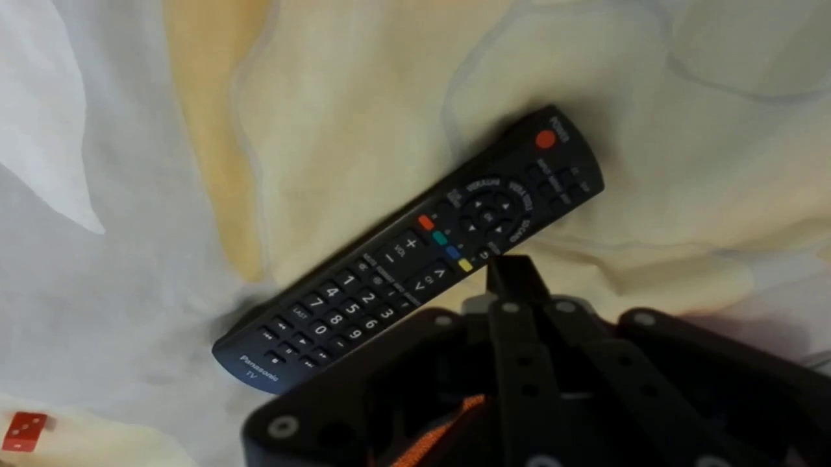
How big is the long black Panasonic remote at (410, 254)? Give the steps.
Physical size ≈ 21.0 cm
Edge pixels: (232, 374), (583, 140)
Size in pixels = √((583 - 232)² + (374 - 140)²) = 422 px
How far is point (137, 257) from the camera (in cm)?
22.6
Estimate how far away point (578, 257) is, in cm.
24.5
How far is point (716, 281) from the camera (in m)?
0.248
